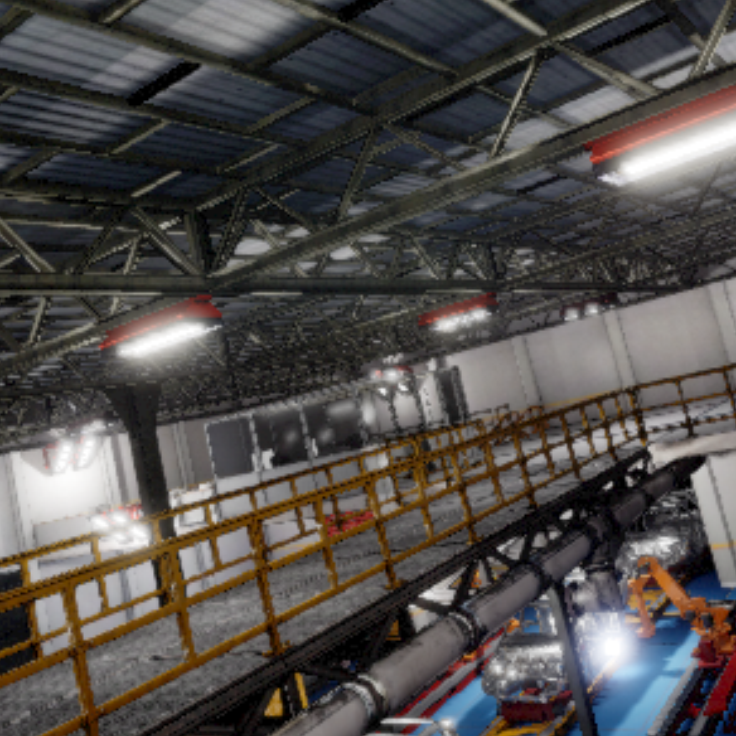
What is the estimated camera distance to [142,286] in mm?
8835

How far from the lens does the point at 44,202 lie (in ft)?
27.1

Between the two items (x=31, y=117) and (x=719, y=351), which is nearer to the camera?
(x=31, y=117)

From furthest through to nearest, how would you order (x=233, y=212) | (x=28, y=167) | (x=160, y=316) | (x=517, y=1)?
(x=160, y=316) → (x=233, y=212) → (x=28, y=167) → (x=517, y=1)

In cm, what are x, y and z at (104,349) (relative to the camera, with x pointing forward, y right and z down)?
(1034, -327, -29)

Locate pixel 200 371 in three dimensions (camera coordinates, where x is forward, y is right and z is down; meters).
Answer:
(19.46, -3.92, -0.01)

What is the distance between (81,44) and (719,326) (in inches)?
1026

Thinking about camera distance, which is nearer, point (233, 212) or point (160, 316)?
point (233, 212)

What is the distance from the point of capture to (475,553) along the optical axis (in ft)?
36.4

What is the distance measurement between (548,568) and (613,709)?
211 inches

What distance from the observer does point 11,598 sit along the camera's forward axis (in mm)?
6095

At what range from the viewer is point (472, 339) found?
30.5 m

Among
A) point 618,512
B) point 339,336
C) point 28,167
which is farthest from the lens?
point 339,336

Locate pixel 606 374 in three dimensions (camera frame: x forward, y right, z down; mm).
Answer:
(30139, 9073, 119)

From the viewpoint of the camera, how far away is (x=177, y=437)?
124 feet

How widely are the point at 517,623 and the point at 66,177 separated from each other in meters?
14.1

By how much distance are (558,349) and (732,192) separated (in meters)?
14.6

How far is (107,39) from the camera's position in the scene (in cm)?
567

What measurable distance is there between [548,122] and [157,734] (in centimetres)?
747

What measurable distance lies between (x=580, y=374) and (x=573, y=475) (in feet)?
51.7

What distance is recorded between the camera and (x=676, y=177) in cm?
1366

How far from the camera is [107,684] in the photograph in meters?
8.46

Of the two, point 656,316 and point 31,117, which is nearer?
point 31,117
